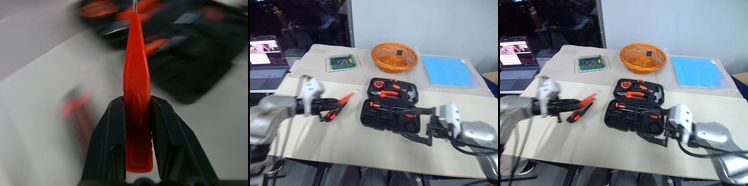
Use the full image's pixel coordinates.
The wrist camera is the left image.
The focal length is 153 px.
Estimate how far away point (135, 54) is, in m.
0.096
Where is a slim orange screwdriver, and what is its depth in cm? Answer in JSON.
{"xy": [136, 97], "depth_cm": 8.6}
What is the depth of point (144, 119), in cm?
8.5
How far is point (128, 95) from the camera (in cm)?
8.7
